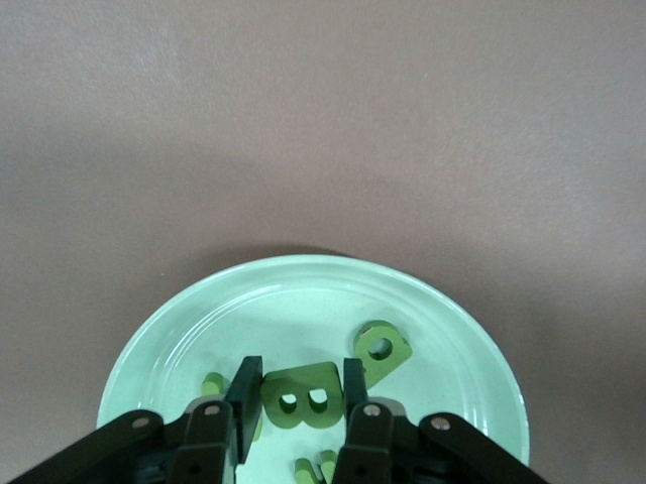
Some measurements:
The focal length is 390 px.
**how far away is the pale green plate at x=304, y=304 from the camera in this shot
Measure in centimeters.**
18.5 cm

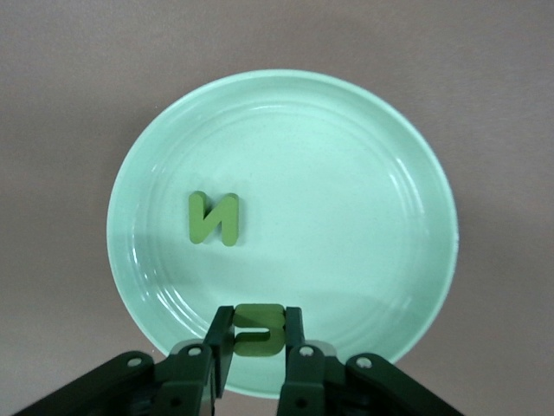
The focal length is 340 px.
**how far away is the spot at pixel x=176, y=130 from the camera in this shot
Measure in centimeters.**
18.1 cm

